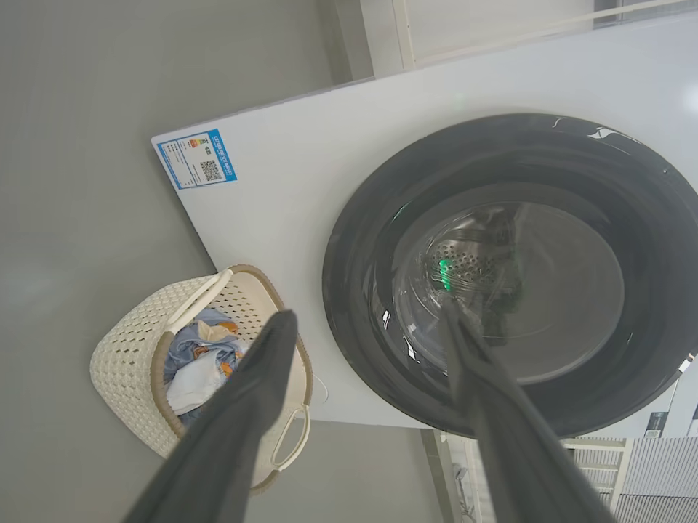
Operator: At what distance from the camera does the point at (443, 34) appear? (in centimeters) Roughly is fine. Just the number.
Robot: 89
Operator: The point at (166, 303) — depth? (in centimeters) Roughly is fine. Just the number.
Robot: 44
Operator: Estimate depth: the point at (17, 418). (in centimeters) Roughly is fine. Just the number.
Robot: 37
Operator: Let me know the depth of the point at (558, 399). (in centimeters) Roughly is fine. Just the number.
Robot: 50
